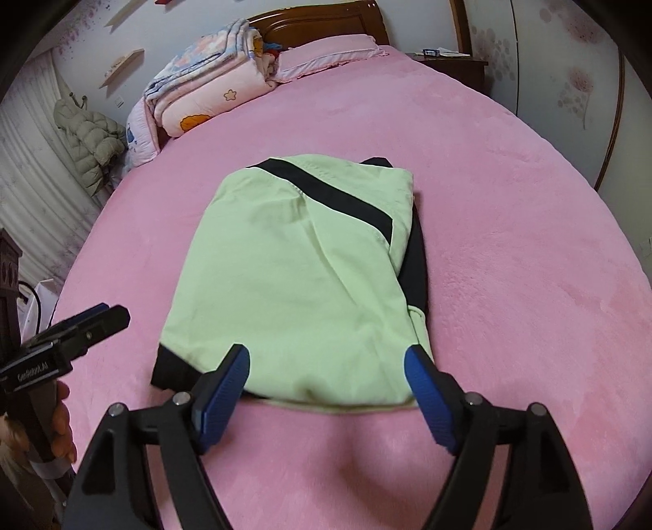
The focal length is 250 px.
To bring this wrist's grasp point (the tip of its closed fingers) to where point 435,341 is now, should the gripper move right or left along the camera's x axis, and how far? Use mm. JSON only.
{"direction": "right", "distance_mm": 89}

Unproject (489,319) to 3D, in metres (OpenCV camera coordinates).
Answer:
(0.140, 0.033, 0.179)

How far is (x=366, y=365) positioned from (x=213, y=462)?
177 millimetres

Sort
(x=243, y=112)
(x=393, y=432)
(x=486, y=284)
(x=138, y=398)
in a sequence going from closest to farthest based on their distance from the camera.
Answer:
(x=393, y=432) < (x=486, y=284) < (x=138, y=398) < (x=243, y=112)

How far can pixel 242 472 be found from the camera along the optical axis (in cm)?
16.3

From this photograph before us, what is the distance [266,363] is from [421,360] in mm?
134

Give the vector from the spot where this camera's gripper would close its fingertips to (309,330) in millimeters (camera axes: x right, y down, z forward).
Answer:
(-15, 4, 67)

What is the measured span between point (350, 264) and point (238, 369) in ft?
0.46

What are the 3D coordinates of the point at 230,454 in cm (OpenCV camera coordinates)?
(-8.8, 16.0, 17.4)

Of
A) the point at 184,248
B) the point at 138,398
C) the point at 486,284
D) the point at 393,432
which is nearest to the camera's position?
the point at 393,432

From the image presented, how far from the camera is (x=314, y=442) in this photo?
16.8 centimetres

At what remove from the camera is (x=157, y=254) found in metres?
0.40

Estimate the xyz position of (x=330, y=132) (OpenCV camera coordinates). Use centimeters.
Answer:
(0.9, -31.4, 46.2)

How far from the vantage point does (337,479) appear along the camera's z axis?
14.6cm

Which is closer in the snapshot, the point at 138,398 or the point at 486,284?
the point at 486,284

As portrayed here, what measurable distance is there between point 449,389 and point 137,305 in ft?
1.48

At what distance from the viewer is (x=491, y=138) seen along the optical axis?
0.31m

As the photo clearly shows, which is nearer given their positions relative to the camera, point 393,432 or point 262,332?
point 393,432

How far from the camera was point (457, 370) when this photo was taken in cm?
16.6

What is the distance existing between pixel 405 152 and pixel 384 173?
12.3 centimetres

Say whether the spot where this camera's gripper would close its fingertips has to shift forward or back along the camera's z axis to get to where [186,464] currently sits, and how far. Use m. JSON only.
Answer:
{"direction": "back", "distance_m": 0.085}

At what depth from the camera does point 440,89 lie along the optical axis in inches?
19.15

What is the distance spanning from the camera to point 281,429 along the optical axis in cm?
18.1

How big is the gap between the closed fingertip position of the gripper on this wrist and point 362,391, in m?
0.06

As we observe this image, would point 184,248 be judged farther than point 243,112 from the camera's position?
No

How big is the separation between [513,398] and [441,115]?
1.698 ft

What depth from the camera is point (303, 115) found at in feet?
1.88
